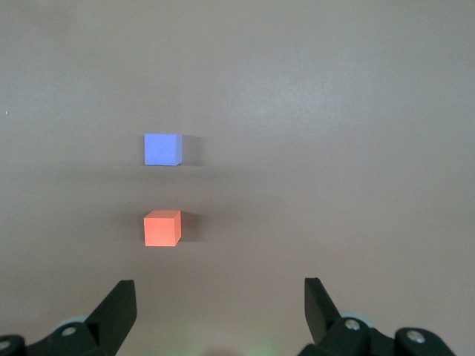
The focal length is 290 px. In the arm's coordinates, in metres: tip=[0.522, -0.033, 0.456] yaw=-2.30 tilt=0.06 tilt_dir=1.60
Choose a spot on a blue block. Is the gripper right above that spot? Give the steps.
Blue block: pixel (164, 150)
Going straight down, the gripper lands at: (241, 173)
Offset right in the image ≈ -0.146 m
Offset up in the image ≈ 0.055 m
Image right, in the arm's axes = (cos(yaw), sin(yaw)) = (cos(-2.30), sin(-2.30)) = (-0.666, -0.746)
Image up, in the arm's axes = (-sin(yaw), cos(yaw)) = (0.746, -0.666)
Move = offset right × image right + offset up × image up = -0.146 × (-0.666, -0.746) + 0.055 × (0.746, -0.666) = (0.138, 0.072) m
Target = tip + move = (0.522, -0.033) + (0.138, 0.072) = (0.660, 0.039) m
Distance to move = √(0.138² + 0.072²) = 0.156 m
Lined up (within 0.02 m)? 0.156 ≥ 0.02, so no
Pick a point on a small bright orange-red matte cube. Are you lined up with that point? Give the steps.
Small bright orange-red matte cube: pixel (162, 224)
Going straight down, the gripper lands at: (241, 173)
Offset right in the image ≈ -0.160 m
Offset up in the image ≈ -0.094 m
Image right, in the arm's axes = (cos(yaw), sin(yaw)) = (cos(-2.30), sin(-2.30)) = (-0.666, -0.746)
Image up, in the arm's axes = (-sin(yaw), cos(yaw)) = (0.746, -0.666)
Move = offset right × image right + offset up × image up = -0.160 × (-0.666, -0.746) + (-0.094) × (0.746, -0.666) = (0.036, 0.182) m
Target = tip + move = (0.522, -0.033) + (0.036, 0.182) = (0.558, 0.149) m
Distance to move = √(0.036² + 0.182²) = 0.186 m
Lined up (within 0.02 m)? 0.186 ≥ 0.02, so no
